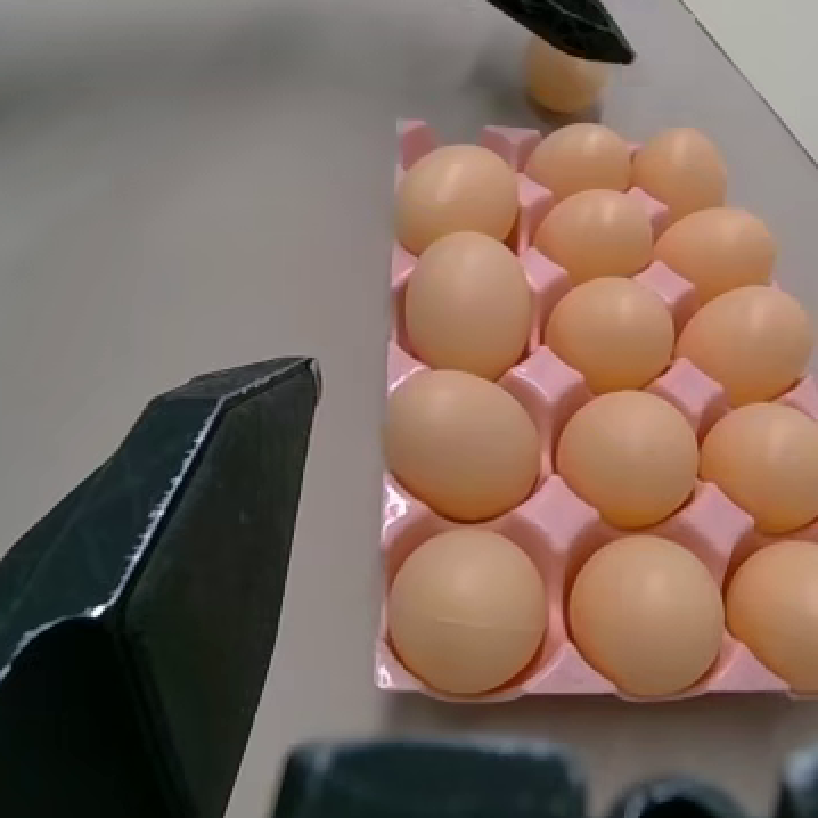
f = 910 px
Judging by the image, how wide do you think the loose egg is? Tell me briefly.
It's about 3.7 centimetres across.

In the actual world, the carton is how far from the loose egg? Tell me briefly.
They're about 23.9 centimetres apart.

